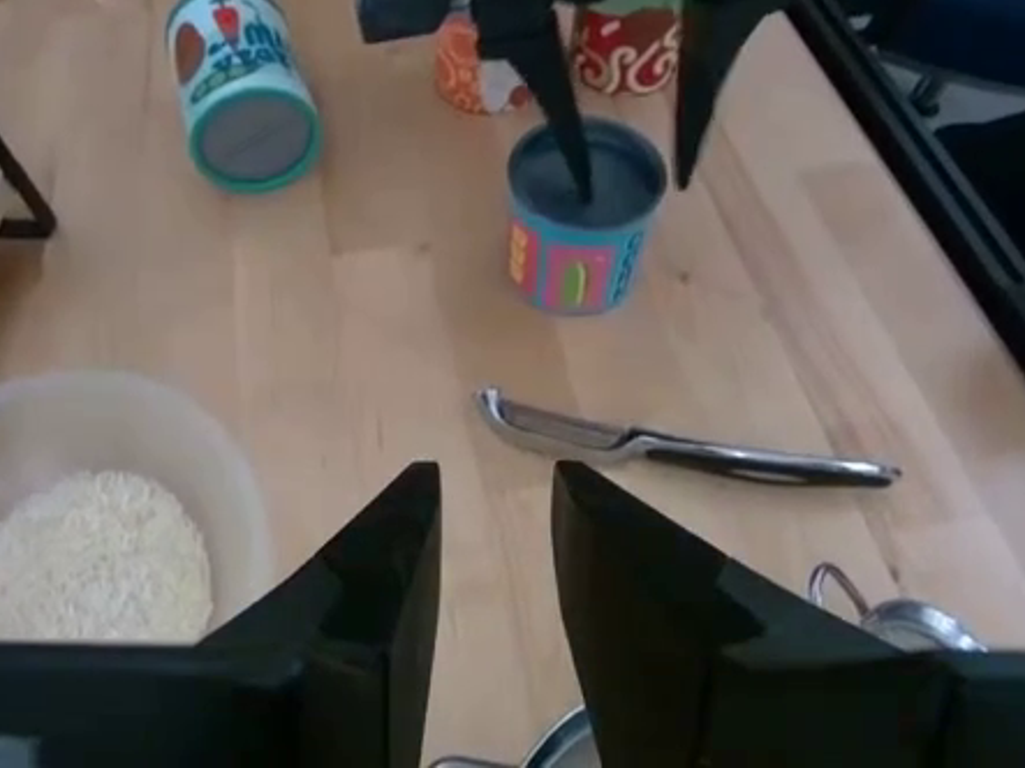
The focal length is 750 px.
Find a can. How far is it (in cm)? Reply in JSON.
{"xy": [248, 112], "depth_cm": 34.0}
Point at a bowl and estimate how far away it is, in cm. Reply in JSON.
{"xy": [42, 429], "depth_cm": 27.9}
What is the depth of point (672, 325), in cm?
32.9
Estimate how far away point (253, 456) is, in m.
0.306
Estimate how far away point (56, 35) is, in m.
0.455
